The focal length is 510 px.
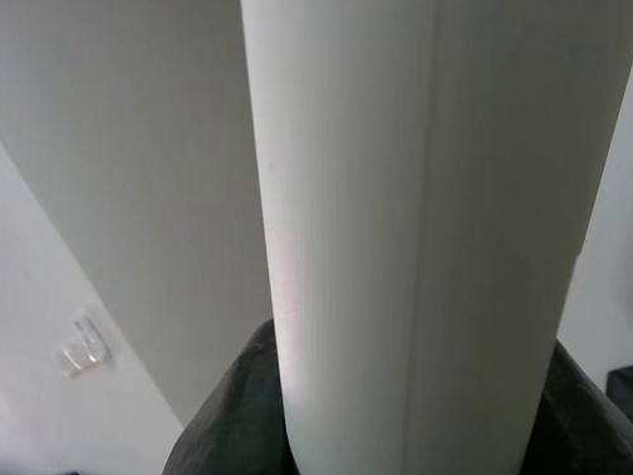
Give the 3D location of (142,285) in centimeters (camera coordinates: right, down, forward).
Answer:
(-29.3, 8.3, 88.4)

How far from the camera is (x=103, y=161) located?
0.85 metres

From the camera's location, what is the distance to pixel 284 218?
0.06m

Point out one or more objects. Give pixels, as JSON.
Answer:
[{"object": "white leg", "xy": [433, 246]}]

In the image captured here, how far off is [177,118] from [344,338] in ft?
2.76

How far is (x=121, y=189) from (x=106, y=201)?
32 millimetres

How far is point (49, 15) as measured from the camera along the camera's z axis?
0.83 m

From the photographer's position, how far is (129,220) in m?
0.86

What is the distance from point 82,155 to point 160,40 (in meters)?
0.22

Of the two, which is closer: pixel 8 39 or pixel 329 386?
pixel 329 386

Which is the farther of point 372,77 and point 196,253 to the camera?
point 196,253

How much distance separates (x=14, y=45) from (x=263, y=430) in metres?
0.96

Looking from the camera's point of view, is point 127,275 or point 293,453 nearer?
point 293,453

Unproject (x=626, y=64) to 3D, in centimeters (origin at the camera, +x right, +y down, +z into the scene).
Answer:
(2.9, -1.6, 4.7)

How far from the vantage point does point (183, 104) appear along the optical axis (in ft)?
2.75

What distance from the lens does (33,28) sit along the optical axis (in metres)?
0.83

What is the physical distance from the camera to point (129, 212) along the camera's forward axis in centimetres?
85.8

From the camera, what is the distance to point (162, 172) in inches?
33.41
